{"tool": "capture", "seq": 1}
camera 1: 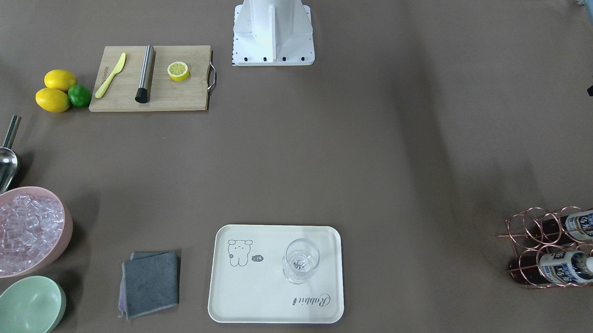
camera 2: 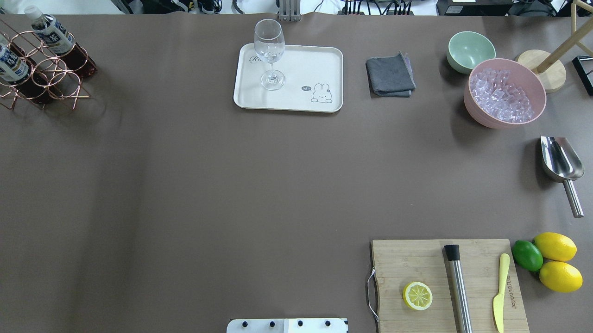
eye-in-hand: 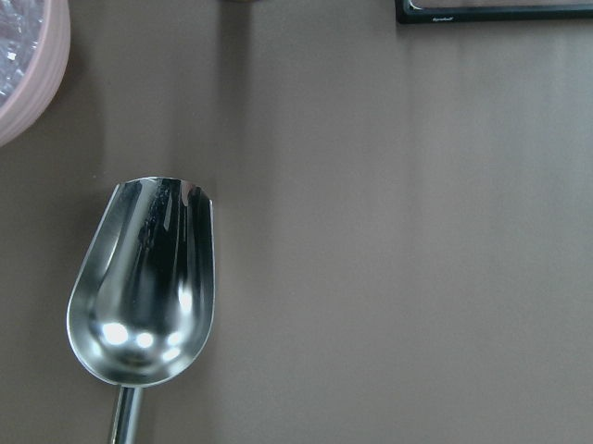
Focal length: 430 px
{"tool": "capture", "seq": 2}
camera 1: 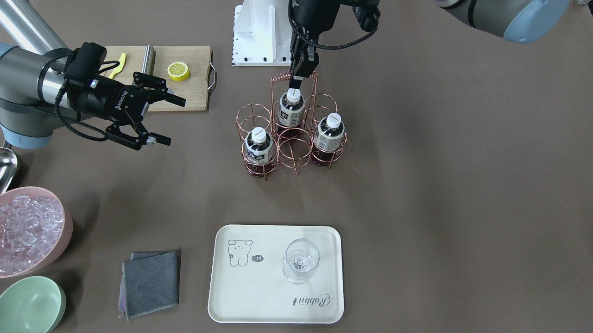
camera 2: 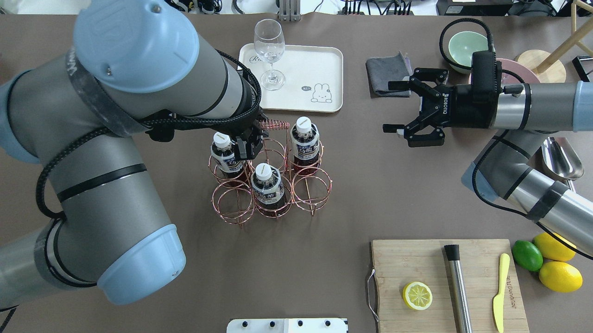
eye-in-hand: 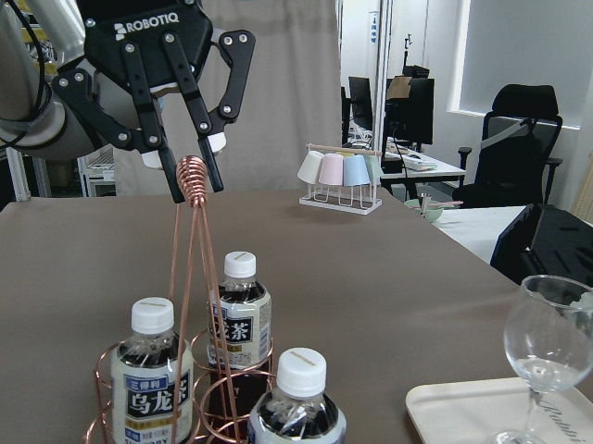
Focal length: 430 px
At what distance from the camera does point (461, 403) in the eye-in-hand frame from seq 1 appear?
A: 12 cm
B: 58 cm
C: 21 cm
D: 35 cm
D

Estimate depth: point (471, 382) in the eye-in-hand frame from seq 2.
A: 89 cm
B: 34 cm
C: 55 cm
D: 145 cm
C

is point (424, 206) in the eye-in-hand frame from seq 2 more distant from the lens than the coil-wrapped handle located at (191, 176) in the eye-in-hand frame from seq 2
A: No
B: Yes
B

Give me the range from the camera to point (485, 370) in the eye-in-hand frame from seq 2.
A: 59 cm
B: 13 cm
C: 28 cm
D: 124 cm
A

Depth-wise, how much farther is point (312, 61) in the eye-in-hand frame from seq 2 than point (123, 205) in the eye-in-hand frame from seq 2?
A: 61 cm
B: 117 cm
A

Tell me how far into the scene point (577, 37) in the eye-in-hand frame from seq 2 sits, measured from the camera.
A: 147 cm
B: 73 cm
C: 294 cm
C

